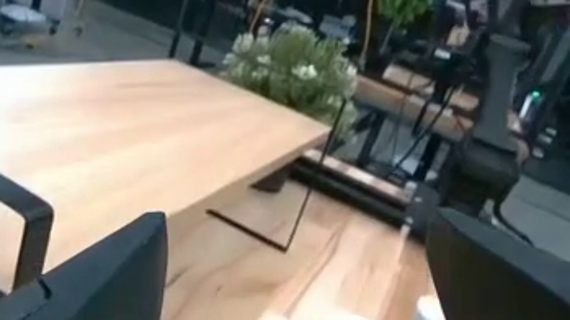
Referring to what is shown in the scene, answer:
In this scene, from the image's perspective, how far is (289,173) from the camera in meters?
0.760

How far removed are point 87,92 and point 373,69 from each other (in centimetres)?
225.0

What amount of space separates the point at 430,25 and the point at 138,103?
7.635ft

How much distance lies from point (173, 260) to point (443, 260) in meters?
0.416

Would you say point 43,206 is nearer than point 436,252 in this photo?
No

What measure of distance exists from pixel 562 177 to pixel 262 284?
488.9 centimetres

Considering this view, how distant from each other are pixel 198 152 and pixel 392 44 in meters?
2.290

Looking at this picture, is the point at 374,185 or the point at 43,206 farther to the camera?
the point at 374,185

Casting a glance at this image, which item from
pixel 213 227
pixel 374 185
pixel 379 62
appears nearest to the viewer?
pixel 213 227

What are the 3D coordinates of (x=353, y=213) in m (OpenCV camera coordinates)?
(0.094, 0.073, 0.750)

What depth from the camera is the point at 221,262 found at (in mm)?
517

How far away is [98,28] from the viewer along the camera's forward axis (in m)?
4.166

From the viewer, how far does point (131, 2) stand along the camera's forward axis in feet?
14.451

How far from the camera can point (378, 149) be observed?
287.5 centimetres

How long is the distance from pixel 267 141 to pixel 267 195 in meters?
0.295

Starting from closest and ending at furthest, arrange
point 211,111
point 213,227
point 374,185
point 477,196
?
point 211,111, point 213,227, point 477,196, point 374,185

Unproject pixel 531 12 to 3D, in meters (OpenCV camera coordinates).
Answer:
(0.255, -0.154, 0.560)

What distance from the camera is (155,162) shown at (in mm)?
308

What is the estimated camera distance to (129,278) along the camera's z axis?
0.080 metres

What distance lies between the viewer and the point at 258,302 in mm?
476

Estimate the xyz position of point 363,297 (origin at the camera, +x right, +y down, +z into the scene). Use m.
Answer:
(0.078, 0.139, 0.545)

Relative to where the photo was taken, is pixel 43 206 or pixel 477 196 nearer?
pixel 43 206

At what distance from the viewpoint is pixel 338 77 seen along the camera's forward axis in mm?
652
